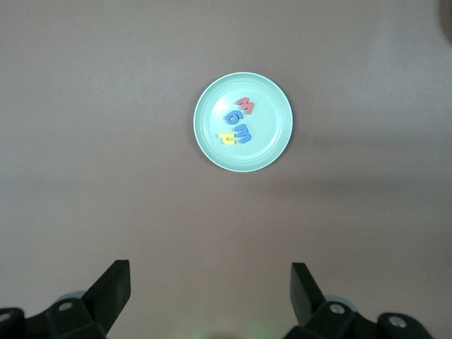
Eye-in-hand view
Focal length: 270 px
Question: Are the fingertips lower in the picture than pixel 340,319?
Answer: No.

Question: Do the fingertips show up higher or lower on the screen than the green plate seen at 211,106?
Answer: Lower.

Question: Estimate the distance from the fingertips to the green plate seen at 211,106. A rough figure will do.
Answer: 45cm.

